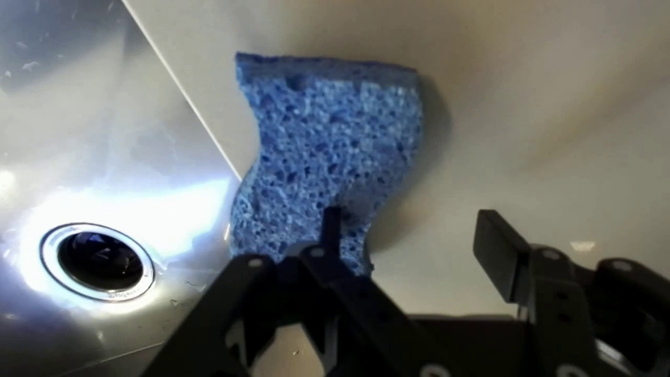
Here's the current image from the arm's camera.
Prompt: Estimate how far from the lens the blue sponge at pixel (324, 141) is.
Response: approximately 14.7cm

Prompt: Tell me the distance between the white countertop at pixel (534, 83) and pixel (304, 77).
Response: approximately 9.3cm

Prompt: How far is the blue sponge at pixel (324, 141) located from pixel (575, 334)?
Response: approximately 9.9cm

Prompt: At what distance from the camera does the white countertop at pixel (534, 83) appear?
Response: approximately 15.4cm

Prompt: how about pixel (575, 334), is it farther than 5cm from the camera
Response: yep

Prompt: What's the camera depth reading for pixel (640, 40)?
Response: approximately 14.6cm

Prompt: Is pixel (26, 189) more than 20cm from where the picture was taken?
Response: yep

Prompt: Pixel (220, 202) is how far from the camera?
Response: approximately 38.6cm

